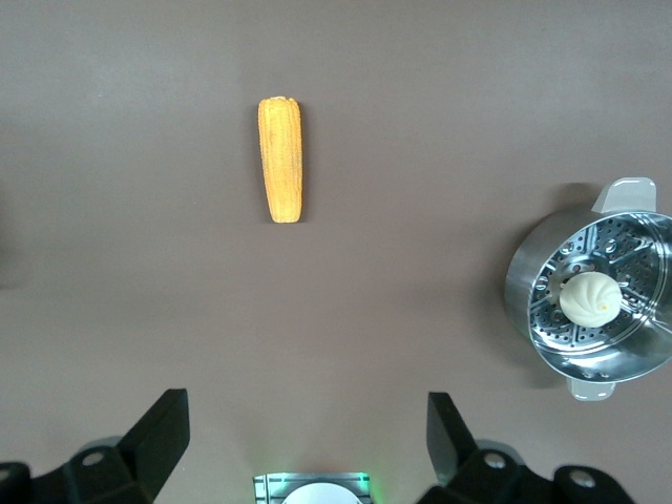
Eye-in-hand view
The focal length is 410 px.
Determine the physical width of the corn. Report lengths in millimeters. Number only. 49
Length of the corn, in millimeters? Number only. 152
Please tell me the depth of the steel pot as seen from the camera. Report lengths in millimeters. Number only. 571
